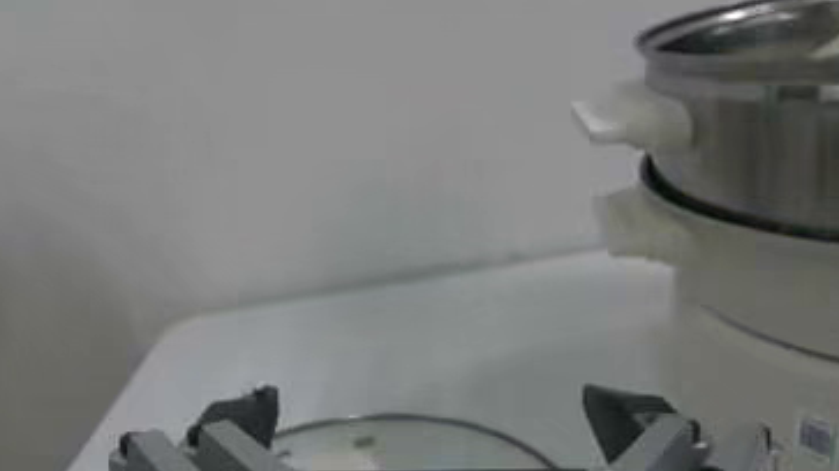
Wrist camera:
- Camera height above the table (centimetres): 27.3
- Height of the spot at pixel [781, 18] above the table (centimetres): 21.0
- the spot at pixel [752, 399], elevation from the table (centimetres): 5.9
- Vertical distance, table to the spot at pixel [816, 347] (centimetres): 9.7
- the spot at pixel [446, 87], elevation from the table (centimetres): 17.3
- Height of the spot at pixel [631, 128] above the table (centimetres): 18.9
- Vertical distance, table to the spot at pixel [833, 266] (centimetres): 13.7
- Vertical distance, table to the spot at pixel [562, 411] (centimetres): 0.0
